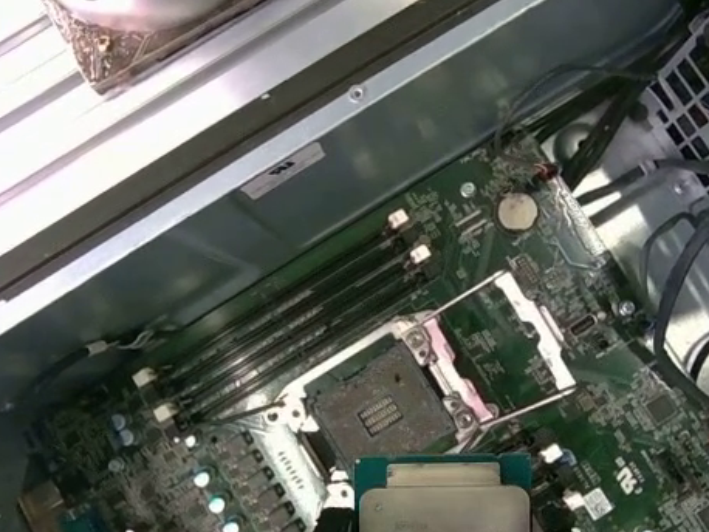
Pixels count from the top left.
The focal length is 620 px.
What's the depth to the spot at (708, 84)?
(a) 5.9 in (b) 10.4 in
b
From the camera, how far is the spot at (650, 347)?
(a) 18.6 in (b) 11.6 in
b
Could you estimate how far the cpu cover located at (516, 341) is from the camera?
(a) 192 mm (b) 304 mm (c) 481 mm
b
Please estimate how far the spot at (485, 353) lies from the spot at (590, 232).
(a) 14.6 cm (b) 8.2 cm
b
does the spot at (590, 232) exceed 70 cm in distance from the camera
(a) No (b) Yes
a
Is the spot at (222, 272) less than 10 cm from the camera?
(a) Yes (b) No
b
